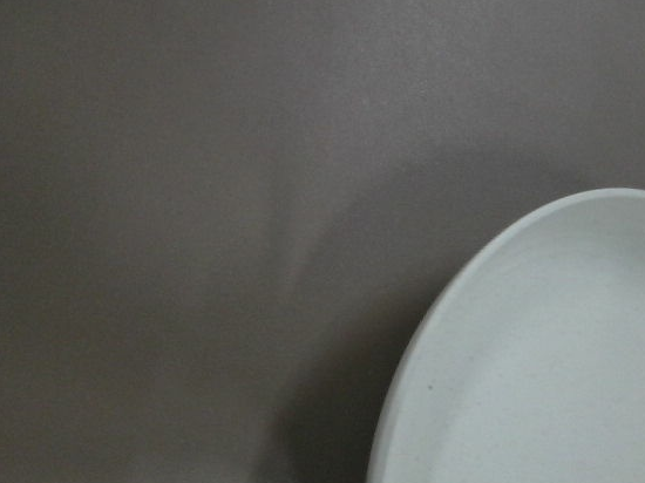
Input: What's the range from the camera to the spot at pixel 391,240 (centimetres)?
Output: Approx. 19.7 cm.
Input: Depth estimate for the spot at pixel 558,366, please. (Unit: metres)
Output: Approx. 0.200 m.
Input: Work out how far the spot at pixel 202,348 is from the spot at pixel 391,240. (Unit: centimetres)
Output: Approx. 7.6 cm.
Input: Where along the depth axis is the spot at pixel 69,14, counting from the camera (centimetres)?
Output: Approx. 17.3 cm.
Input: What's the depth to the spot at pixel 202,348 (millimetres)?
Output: Approx. 172 mm.
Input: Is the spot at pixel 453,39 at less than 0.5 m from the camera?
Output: Yep.
